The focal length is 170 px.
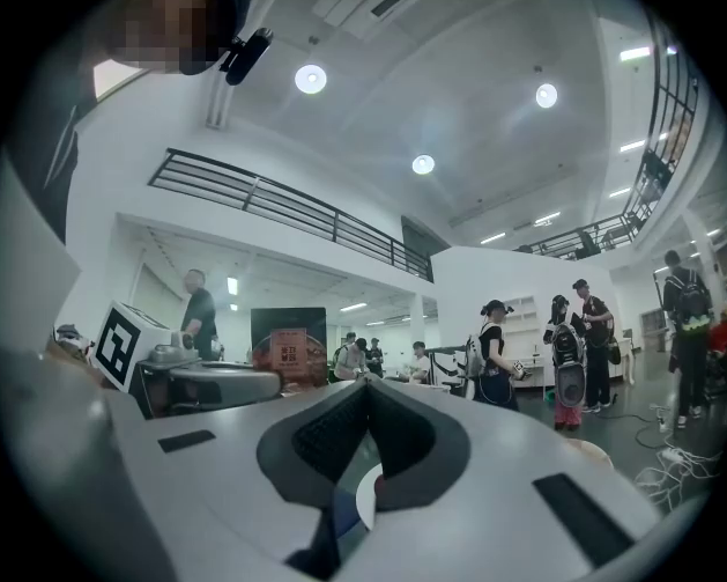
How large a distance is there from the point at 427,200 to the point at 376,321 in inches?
209.85

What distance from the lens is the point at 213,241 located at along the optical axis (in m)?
2.150

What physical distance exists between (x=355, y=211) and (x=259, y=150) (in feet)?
8.206

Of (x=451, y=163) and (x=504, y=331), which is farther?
(x=451, y=163)

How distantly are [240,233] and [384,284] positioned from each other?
2.744 metres

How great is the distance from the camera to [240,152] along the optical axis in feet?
8.093

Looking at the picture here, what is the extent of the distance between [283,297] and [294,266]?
2.020m

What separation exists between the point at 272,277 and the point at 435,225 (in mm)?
5868

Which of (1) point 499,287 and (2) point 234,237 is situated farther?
(1) point 499,287

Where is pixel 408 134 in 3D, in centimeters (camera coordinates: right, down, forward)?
(119.7, -419.6, 368.9)

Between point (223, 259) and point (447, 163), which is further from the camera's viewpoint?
point (447, 163)

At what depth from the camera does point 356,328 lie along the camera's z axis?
8.115 meters

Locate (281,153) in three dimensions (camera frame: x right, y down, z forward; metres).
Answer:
(-1.793, -2.994, 3.027)

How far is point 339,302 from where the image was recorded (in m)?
5.526

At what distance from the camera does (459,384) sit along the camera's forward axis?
6.851 ft

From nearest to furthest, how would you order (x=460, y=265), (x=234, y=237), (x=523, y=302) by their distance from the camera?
1. (x=234, y=237)
2. (x=523, y=302)
3. (x=460, y=265)

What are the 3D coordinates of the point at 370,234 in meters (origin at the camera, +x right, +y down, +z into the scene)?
(0.157, -1.295, 3.877)

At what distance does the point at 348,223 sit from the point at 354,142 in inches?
100.36

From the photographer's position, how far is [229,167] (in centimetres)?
226.4

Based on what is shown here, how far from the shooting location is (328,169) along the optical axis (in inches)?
147.10

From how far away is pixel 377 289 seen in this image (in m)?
4.654

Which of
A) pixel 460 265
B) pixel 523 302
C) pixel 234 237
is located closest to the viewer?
pixel 234 237

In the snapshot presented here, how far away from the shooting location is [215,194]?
215.8 cm
